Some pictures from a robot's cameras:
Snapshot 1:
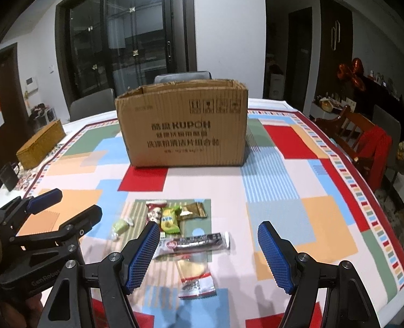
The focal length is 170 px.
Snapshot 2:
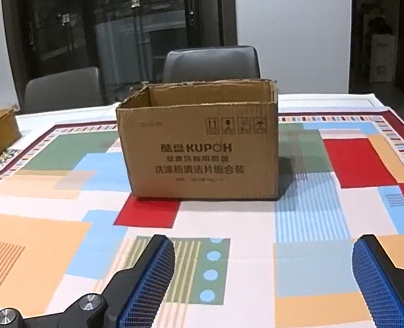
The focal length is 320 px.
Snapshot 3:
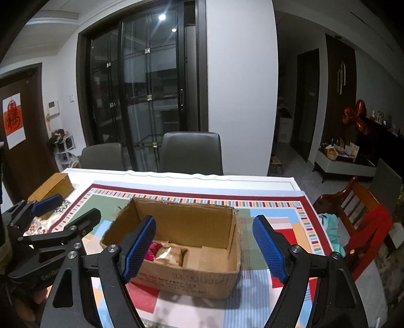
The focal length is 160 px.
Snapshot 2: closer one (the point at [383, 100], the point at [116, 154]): point at [116, 154]
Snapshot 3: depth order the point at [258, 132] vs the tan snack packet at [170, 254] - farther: point at [258, 132]
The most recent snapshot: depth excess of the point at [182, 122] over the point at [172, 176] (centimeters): 72.3
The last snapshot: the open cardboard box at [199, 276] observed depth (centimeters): 18.3
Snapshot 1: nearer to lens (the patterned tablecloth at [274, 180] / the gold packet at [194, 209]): gold packet
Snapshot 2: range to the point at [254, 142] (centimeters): 41.7
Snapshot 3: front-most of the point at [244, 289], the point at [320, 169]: point at [244, 289]
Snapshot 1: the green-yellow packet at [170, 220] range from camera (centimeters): 21.2
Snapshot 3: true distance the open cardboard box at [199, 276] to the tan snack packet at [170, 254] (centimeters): 14.9
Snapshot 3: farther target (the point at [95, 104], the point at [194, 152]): point at [95, 104]
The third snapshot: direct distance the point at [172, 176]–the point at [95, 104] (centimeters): 164.8
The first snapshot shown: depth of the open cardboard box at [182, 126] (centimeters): 27.5
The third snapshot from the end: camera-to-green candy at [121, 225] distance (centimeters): 22.1
